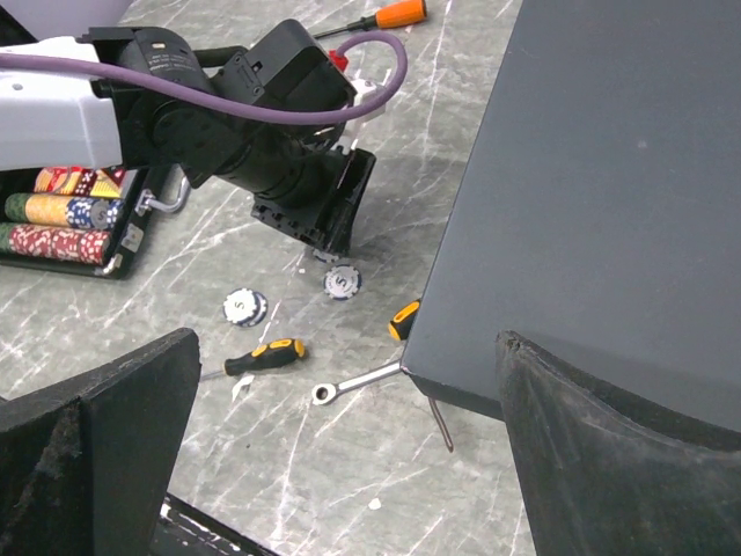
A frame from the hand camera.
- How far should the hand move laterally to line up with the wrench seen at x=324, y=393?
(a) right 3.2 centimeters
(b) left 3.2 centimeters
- (b) left 3.2 centimeters
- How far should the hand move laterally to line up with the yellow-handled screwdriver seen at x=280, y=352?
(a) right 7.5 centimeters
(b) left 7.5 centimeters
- (b) left 7.5 centimeters
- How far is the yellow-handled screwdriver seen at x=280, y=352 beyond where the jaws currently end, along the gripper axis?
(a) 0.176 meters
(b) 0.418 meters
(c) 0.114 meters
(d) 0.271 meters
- (a) 0.176 meters
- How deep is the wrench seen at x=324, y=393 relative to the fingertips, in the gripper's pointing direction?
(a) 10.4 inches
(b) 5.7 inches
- (b) 5.7 inches
